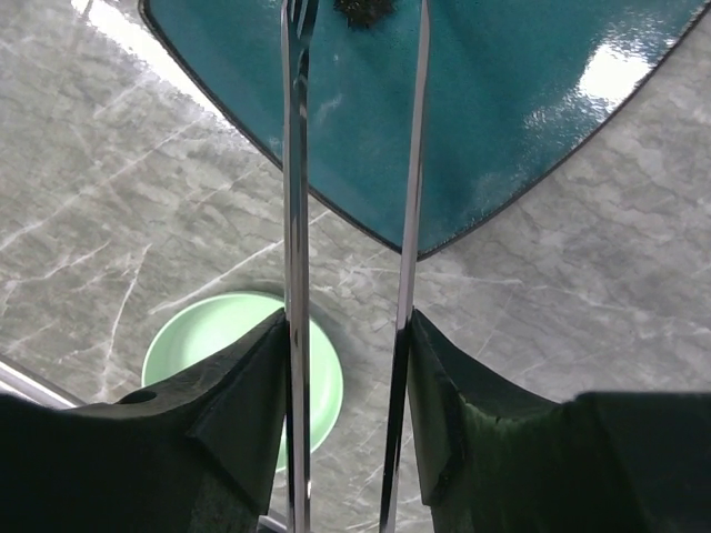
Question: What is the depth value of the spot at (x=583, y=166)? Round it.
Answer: 8 inches from the camera.

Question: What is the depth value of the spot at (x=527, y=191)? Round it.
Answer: 8 inches from the camera.

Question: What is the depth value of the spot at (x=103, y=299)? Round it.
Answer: 11 inches from the camera.

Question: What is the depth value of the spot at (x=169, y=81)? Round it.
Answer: 8 inches from the camera.

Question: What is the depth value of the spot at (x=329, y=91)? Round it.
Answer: 8 inches from the camera.

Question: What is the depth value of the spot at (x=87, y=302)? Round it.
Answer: 11 inches from the camera.

